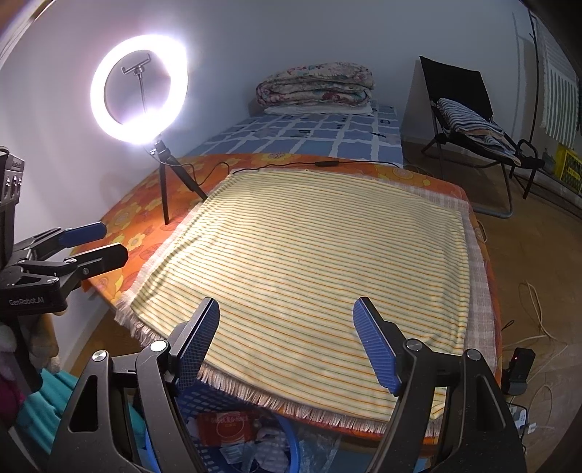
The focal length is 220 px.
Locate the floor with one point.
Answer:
[515,261]

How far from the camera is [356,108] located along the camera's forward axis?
1.123 metres

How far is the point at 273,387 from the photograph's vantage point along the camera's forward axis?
23.2cm

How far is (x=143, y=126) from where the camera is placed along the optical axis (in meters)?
0.383

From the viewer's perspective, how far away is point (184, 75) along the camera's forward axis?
0.324 meters

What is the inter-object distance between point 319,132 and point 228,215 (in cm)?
67.4

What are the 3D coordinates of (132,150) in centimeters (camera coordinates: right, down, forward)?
(-65.3, -38.9, 73.2)

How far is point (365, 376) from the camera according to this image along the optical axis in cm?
22.7

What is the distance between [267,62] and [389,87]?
93.5 centimetres

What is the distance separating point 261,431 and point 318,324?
333mm

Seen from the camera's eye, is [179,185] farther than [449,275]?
Yes

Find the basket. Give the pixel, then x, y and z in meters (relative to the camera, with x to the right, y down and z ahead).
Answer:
[204, 402], at (-0.162, 0.318, 0.338)

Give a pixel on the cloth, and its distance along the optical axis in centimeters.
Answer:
[309,254], 37.1 centimeters

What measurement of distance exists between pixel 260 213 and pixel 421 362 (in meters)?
0.429

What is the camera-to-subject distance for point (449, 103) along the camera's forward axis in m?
0.822

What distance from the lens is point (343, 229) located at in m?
0.402

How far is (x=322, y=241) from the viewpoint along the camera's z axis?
1.277ft

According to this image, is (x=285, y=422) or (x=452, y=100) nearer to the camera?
(x=285, y=422)

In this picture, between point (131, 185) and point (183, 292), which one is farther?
point (131, 185)

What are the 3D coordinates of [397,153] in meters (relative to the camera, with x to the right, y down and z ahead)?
(0.401, -0.319, 0.688)
